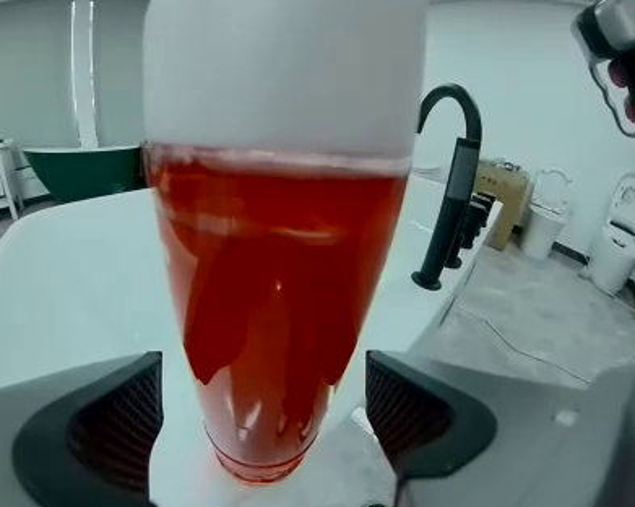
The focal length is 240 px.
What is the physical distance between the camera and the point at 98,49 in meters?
1.545

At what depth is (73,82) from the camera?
4.927 ft

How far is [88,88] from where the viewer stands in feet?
5.449

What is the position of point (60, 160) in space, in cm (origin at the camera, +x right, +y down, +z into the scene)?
(-222.4, -84.3, 134.5)

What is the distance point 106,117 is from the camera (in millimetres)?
1990

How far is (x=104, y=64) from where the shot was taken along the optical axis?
5.528 ft

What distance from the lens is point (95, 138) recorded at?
6.449ft

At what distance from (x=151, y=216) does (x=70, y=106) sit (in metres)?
2.919

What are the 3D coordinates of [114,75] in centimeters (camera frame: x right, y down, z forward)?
(-226.6, -213.5, 183.5)

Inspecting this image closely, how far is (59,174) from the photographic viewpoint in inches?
55.40

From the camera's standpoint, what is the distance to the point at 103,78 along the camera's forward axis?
5.753ft

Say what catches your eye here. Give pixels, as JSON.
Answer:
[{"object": "black curved faucet", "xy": [455, 181]}, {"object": "bottle", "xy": [275, 267]}, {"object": "bathtub", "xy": [47, 293]}]
